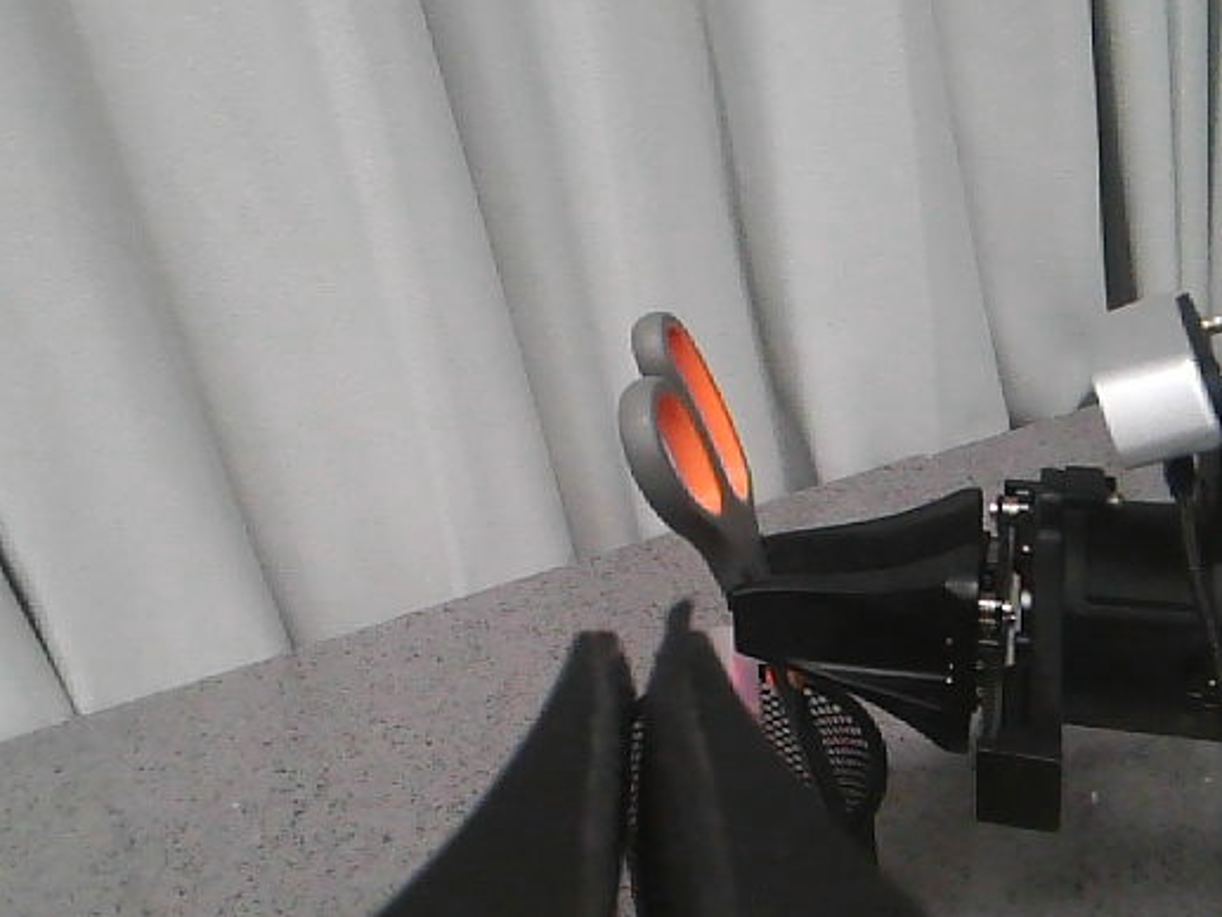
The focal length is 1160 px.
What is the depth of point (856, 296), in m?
0.657
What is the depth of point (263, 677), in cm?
59.7
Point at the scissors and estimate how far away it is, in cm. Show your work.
Location: (681, 443)
Opposite edges: (633, 331), (741, 583)
Span in the image = √((741 - 633)² + (583 - 331)²) = 274 px
Physical span ≈ 7.8 cm
Depth = focal length × physical span / span in the image = 1160 × 7.8 / 274 = 33.0 cm
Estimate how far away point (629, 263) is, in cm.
59.7
